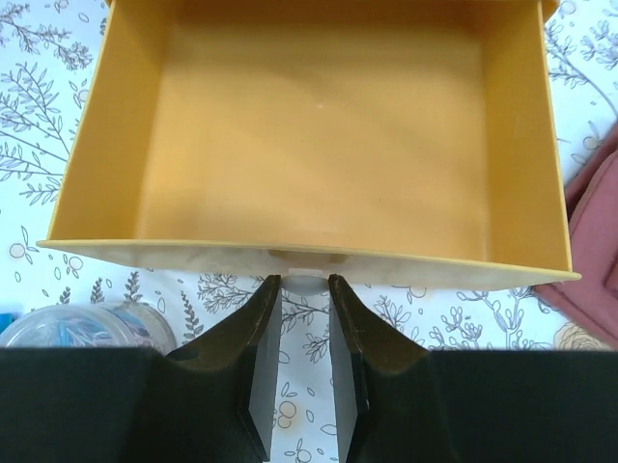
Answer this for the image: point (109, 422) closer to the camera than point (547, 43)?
yes
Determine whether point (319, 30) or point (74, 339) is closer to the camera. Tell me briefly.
It's point (74, 339).
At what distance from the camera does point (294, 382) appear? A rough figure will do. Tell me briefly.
8 inches from the camera.
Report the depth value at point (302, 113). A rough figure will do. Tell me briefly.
The camera is 9 inches from point (302, 113).
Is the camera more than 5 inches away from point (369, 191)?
yes
